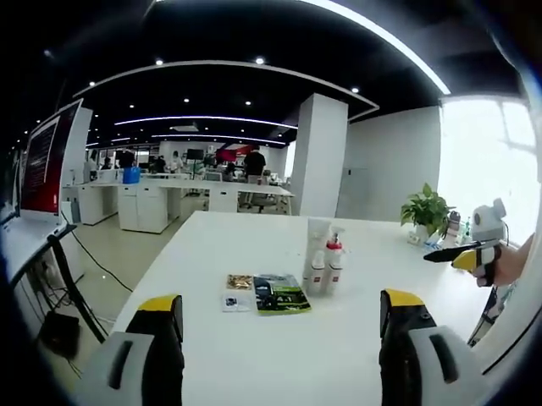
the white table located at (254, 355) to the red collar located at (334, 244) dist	0.30 m.
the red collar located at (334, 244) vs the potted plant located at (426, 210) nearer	The red collar.
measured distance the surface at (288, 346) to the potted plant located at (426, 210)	1.04 m.
